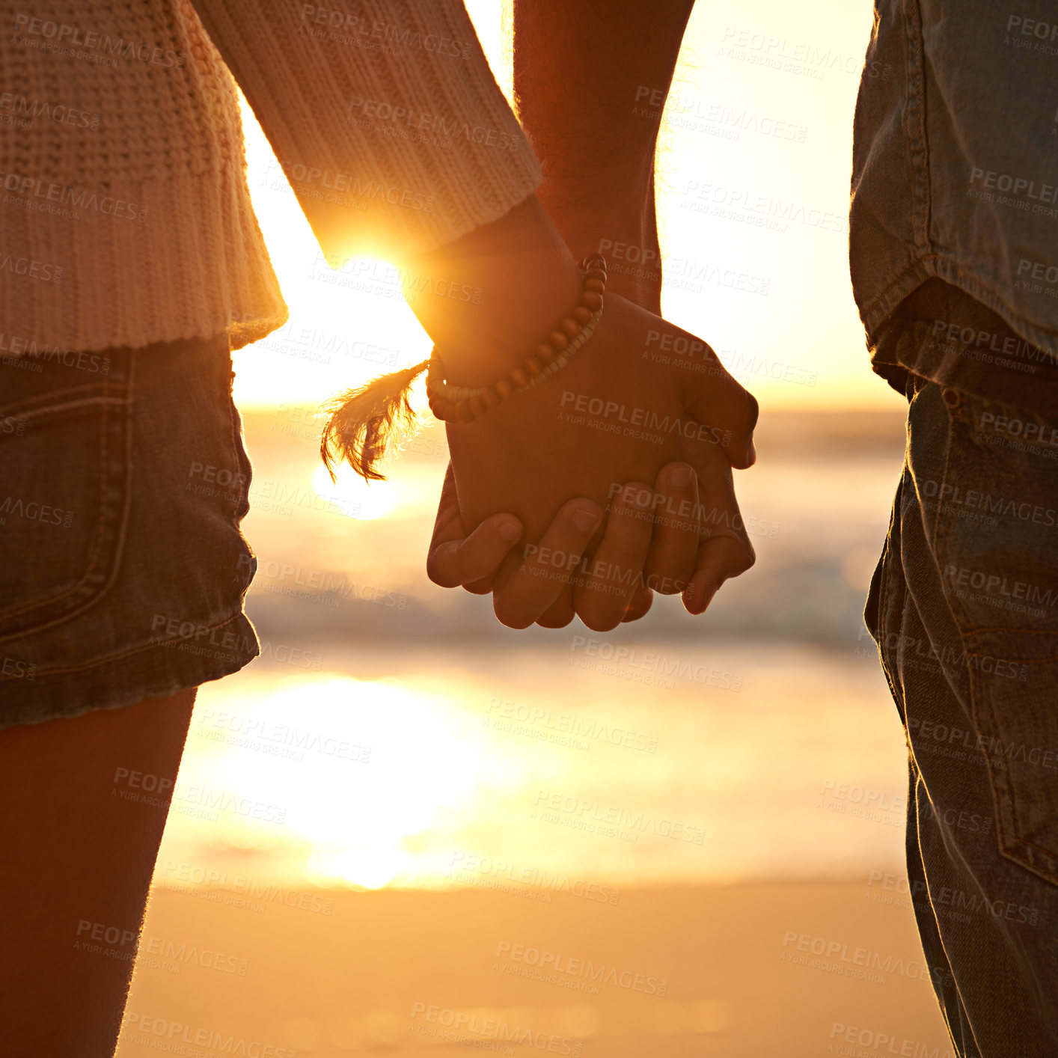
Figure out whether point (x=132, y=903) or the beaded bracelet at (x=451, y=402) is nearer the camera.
point (x=132, y=903)
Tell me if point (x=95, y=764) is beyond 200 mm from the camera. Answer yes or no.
yes
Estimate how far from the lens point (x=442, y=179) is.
approximately 490 mm
